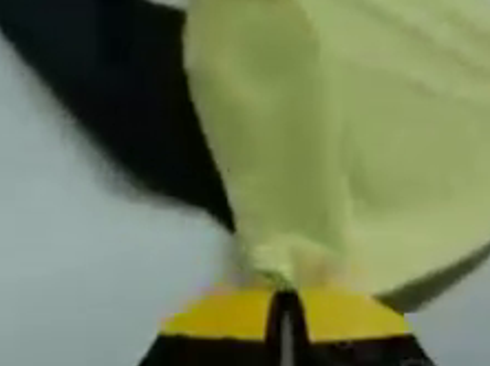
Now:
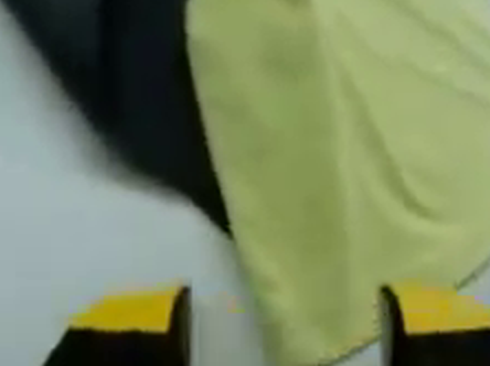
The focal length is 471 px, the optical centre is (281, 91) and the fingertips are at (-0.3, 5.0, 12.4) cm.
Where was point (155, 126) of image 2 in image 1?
[162, 151]
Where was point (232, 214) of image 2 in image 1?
[240, 231]
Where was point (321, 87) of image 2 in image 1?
[316, 103]
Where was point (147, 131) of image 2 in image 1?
[154, 156]
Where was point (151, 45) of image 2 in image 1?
[151, 75]
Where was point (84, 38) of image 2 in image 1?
[89, 74]
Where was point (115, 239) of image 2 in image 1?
[132, 257]
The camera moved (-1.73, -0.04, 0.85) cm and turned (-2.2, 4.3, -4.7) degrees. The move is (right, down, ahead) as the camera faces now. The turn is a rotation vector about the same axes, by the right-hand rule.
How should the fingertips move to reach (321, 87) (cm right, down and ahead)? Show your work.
Match in image 1: (316, 103)
Lens distortion: small
With the camera's turn undone = (316, 103) rotated by (2.2, -4.3, 4.7) degrees = (280, 86)
Disparity in x = 280 - 321 = -41 px
Pixels from centre = 280 - 281 = -1 px
Depth = (focal length × move right - pixels from centre × move ahead) / disparity = (471 × (-1.73) - (-1) × 0.85) / (-41) = (-814.83 - (-0.85)) / (-41) = -813.98 / (-41) = 19.9 cm
Right of the camera = (x - centre x) × depth / focal length = (321 - 281) × 19.9 / 471 = 1.7 cm
Down from the camera = (y - centre y) × depth / focal length = (87 - 91) × 19.9 / 471 = -0.2 cm
Offset = (right, down, depth) - fingertips = (1.7, -0.2, 19.9) - (-0.3, 5.0, 12.4) = (2.0, -5.2, 7.5) cm
Between the fingers? no
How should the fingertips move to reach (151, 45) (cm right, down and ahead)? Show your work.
Match in image 1: (151, 75)
Lens distortion: small
With the camera's turn undone = (151, 75) rotated by (2.2, -4.3, 4.7) degrees = (114, 44)
Disparity in x = 114 - 151 = -37 px
Pixels from centre = 114 - 281 = -167 px
Depth = (focal length × move right - pixels from centre × move ahead) / disparity = (471 × (-1.73) - (-167) × 0.85) / (-37) = (-814.83 - (-141.95)) / (-37) = -672.88 / (-37) = 18.2 cm
Right of the camera ≈ -5.2 cm
Down from the camera ≈ -1.8 cm
Offset = (right, down, depth) - fingertips = (-5.2, -1.8, 18.2) - (-0.3, 5.0, 12.4) = (-4.9, -6.8, 5.8) cm
Between the fingers? no
